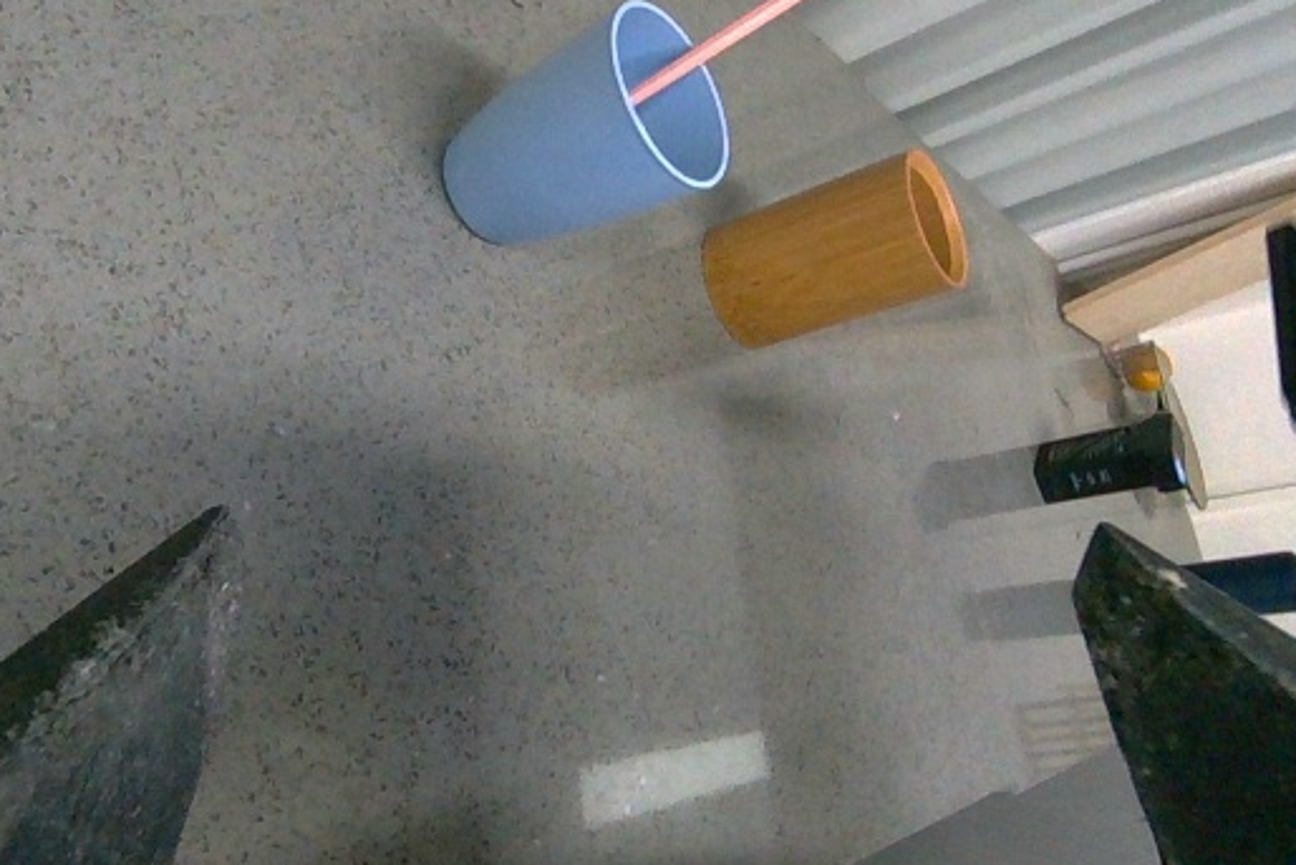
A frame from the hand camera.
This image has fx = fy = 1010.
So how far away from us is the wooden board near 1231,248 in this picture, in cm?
about 121.0 centimeters
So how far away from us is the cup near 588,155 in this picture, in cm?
about 37.2 centimeters
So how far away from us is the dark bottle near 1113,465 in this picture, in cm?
about 94.6 centimeters
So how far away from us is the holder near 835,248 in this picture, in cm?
about 54.1 centimeters
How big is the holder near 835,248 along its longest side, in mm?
about 149 millimeters
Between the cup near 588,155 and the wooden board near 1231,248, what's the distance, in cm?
about 118.3 centimeters
